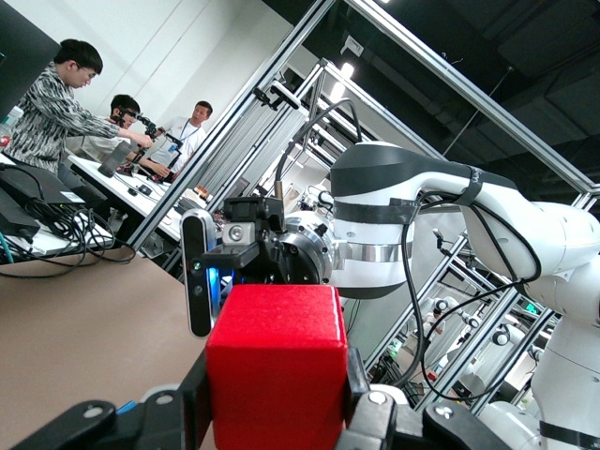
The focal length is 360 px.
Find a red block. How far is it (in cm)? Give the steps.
Location: (276, 346)
Endpoints: (207, 367), (346, 367)
Size in pixels = 346 - 207 = 139 px
Real size: about 5.0 cm
Distance from the camera = focal length * real size / size in pixels = 360 * 5.0 / 139 = 12.9 cm
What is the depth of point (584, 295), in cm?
47.2
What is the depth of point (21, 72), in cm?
87.0
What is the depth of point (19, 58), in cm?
84.2
